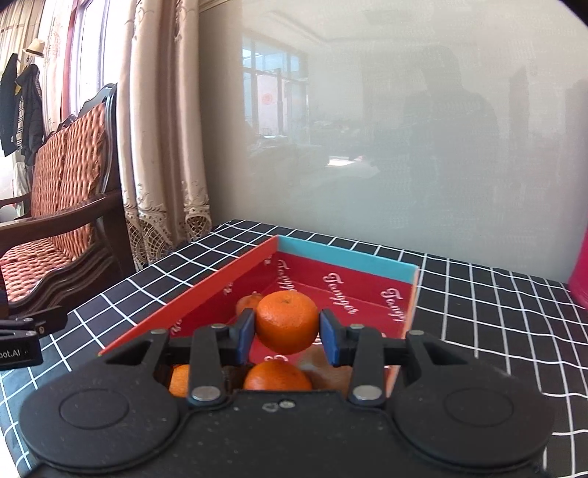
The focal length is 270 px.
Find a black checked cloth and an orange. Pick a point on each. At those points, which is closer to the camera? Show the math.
Black checked cloth: at (468, 307), depth ≈ 27.4 cm
Orange: at (286, 316), depth ≈ 11.9 cm
Depths: 11.9 < 27.4
Closer: orange
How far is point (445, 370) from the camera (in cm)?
6.0
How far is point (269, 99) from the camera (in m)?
0.48
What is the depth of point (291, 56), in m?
0.43
